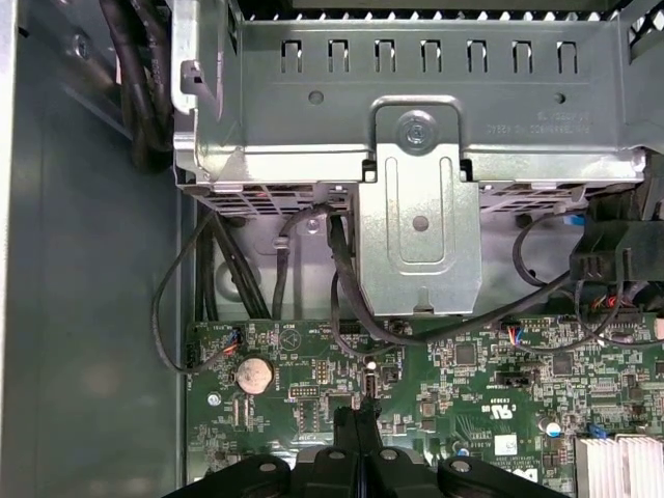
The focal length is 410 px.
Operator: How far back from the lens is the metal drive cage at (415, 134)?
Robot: 16.5cm
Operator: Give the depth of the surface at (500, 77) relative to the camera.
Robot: 16.7cm
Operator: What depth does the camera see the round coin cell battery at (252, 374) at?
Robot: 23.3cm
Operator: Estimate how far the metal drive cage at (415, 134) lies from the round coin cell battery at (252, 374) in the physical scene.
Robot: 15.6cm
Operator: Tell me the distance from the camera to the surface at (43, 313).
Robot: 12.1cm
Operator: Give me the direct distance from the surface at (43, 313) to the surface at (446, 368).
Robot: 20.2cm
